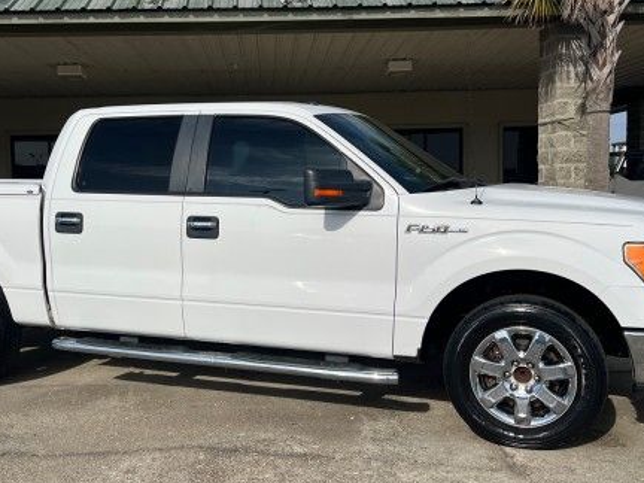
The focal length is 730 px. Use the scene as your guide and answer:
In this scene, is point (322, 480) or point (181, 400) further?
point (181, 400)

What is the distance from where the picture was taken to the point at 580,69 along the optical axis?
362 inches

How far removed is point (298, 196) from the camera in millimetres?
4408

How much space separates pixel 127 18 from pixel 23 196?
4.47 meters

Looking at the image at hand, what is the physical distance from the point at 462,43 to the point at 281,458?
8.93 m

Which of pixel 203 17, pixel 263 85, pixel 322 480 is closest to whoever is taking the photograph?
pixel 322 480

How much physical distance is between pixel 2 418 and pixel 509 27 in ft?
25.4

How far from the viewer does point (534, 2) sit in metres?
8.57

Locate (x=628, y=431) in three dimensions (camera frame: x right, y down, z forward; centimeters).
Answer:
(179, 111, 442)

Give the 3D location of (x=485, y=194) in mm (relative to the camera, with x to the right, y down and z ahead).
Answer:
(979, -284, 4468)

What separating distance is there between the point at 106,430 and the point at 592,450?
280cm

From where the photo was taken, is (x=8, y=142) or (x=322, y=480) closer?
(x=322, y=480)

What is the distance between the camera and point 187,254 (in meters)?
4.57

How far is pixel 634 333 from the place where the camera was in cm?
390

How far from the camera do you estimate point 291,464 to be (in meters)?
3.90

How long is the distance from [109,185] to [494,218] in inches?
98.2

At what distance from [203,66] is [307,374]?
9645 mm

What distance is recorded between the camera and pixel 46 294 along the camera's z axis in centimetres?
495

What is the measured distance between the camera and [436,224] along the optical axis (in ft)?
13.6

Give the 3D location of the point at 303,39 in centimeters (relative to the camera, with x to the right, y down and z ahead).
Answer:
(-28, -301, 1082)

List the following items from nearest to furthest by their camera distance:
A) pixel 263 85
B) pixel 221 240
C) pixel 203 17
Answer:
pixel 221 240, pixel 203 17, pixel 263 85

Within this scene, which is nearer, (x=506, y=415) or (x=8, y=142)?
(x=506, y=415)

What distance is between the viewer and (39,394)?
5.05 m
